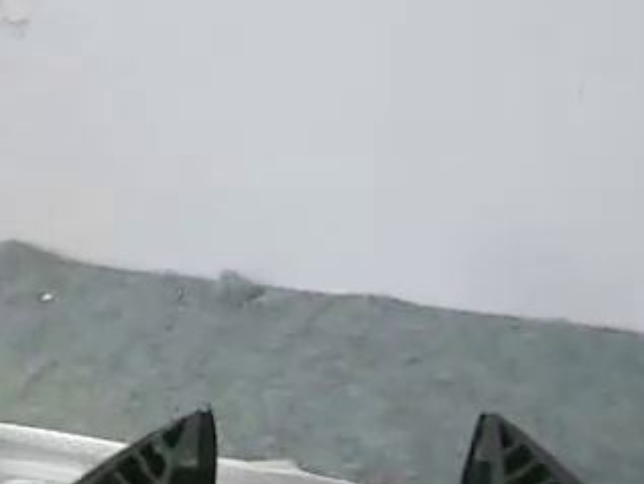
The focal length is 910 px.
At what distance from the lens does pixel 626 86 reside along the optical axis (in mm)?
481

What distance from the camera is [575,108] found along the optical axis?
501 millimetres

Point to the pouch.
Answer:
(33, 478)

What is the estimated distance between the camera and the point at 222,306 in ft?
2.138

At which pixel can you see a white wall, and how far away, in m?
(439, 9), 0.514 m

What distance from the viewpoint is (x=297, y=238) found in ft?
2.133

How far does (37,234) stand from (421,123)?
1.392ft

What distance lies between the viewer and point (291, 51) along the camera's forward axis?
0.581 meters

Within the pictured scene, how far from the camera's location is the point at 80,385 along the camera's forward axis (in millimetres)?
619

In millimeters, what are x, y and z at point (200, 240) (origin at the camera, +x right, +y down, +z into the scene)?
(-94, -1, 698)

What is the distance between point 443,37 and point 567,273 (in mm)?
158

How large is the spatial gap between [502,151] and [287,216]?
17.7cm

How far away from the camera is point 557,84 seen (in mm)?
500

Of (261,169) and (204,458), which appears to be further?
(261,169)

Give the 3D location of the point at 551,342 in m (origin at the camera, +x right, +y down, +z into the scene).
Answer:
(0.131, 0.058, 0.527)

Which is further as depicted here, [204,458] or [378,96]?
[378,96]

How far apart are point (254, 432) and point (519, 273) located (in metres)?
0.191

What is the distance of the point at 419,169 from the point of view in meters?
0.569

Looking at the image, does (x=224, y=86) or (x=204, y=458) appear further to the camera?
(x=224, y=86)
